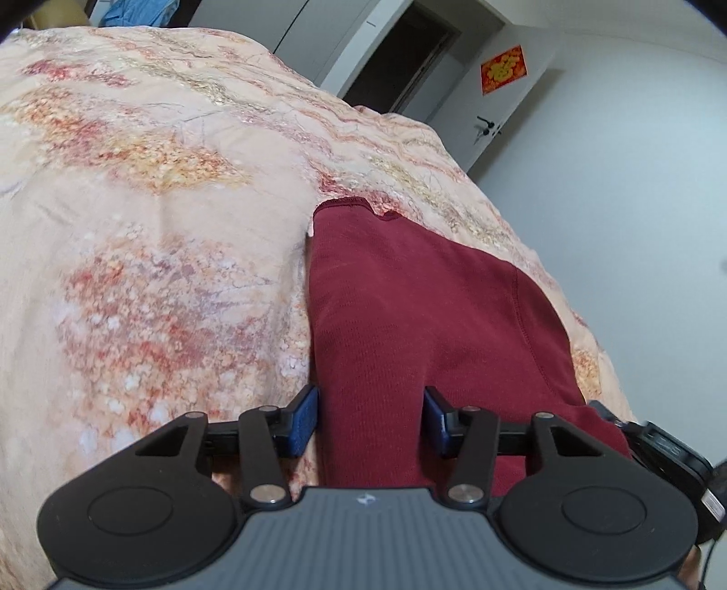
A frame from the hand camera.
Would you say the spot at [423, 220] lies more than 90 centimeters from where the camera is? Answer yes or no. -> No.
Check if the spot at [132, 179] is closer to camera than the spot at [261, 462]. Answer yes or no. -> No.
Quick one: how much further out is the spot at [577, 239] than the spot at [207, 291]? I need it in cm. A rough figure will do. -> ~148 centimeters.
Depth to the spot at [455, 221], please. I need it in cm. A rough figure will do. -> ~53 centimeters.
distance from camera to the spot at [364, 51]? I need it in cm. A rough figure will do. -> ~209 centimeters.
